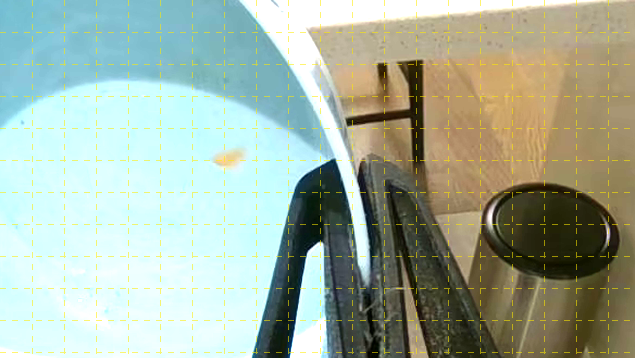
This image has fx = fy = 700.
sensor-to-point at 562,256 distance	105 cm
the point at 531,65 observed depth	199 cm
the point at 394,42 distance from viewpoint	52 cm
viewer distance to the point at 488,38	53 cm
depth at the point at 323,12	52 cm
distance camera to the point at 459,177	168 cm
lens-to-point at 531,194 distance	115 cm
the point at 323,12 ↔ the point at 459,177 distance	121 cm
